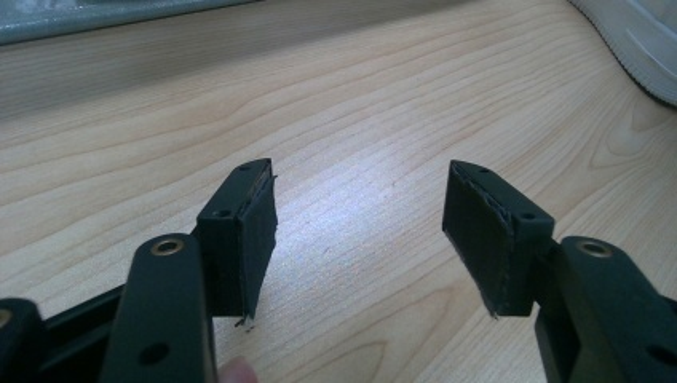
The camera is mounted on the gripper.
The depth of point x=510, y=64 is 25.3 centimetres.
Compared with point x=518, y=217, point x=340, y=281 is farther from the lens by 6.2 centimetres.
Point x=661, y=139 lies at roughly 25.3 centimetres from the camera.
For point x=644, y=206 versus point x=214, y=144, closer to the camera is point x=214, y=144.
